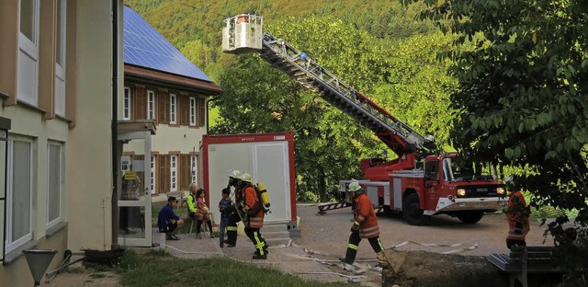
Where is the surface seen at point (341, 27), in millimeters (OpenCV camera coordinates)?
(2748, -6749, 33812)

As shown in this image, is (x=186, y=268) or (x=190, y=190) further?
(x=190, y=190)

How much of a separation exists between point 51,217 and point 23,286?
2215mm

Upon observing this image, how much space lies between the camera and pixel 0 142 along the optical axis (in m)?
5.79

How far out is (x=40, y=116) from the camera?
7.66 metres

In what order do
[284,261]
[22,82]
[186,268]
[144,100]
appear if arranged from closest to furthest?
[22,82], [186,268], [284,261], [144,100]

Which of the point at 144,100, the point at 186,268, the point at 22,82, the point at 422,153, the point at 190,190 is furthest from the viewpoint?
the point at 144,100

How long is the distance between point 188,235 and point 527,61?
979 centimetres

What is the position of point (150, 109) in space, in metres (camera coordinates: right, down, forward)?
(-6.34, -1.48, 25.69)

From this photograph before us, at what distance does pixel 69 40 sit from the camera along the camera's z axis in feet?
32.5

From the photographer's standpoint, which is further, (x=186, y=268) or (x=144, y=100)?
(x=144, y=100)

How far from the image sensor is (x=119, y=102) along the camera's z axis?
42.7ft

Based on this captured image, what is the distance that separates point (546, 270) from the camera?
7.98 metres

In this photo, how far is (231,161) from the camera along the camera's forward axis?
1428 centimetres

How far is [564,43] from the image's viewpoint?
5.65 m

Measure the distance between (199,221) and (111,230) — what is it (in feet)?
13.2

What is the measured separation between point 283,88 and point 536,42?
27.6 meters

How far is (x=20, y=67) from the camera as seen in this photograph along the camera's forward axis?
6797 millimetres

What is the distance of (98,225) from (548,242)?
994 centimetres

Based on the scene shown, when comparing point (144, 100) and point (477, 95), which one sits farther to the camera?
point (144, 100)

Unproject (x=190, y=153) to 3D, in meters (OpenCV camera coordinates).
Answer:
(-5.07, 0.47, 28.58)

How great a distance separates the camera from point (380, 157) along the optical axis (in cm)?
2336

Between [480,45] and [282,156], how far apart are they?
26.5ft
